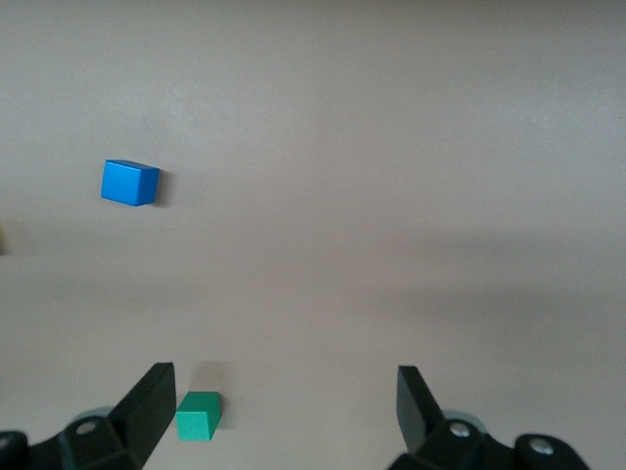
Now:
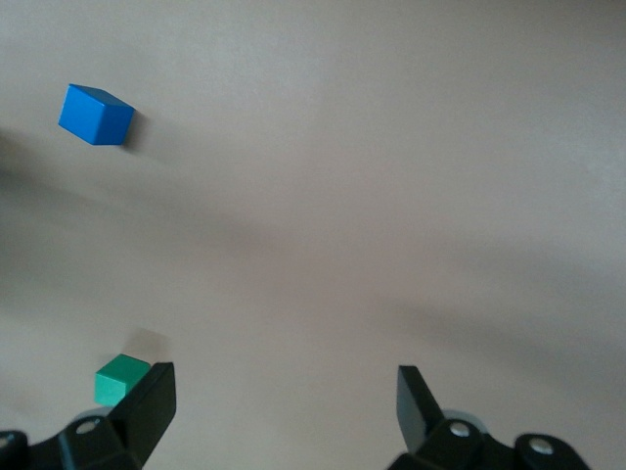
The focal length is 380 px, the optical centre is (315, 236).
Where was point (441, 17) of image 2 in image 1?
[395, 38]
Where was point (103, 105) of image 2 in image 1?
[138, 170]
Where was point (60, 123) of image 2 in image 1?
[102, 196]
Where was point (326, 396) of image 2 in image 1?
[383, 368]
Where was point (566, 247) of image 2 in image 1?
[537, 185]
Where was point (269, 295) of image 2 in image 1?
[313, 295]
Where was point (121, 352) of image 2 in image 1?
[189, 390]
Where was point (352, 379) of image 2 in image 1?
[401, 346]
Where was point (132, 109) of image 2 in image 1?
[158, 169]
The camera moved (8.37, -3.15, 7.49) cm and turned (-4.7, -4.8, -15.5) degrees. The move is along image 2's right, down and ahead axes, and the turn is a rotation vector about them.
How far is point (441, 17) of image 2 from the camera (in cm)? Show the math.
In image 1: (395, 38)
Lens distortion: small
Without the rotation = (395, 38) rotated by (4.7, 4.8, 15.5) degrees = (492, 26)
Parallax in x = 492 − 441 = 51 px
Pixels from centre = 492 − 315 = 177 px
Depth = (focal length × move right − pixels from centre × move ahead) / parallax = (380 × 8.37 − 177 × 7.49) / 51 = (3180.6 − 1325.73) / 51 = 1854.87 / 51 = 36.4 cm
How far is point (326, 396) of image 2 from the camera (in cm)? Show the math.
In image 1: (383, 368)
Lens distortion: small
Without the rotation = (383, 368) rotated by (4.7, 4.8, 15.5) degrees = (380, 353)
Parallax in x = 380 − 326 = 54 px
Pixels from centre = 380 − 315 = 65 px
Depth = (focal length × move right − pixels from centre × move ahead) / parallax = (380 × 8.37 − 65 × 7.49) / 54 = (3180.6 − 486.85) / 54 = 2693.75 / 54 = 49.9 cm
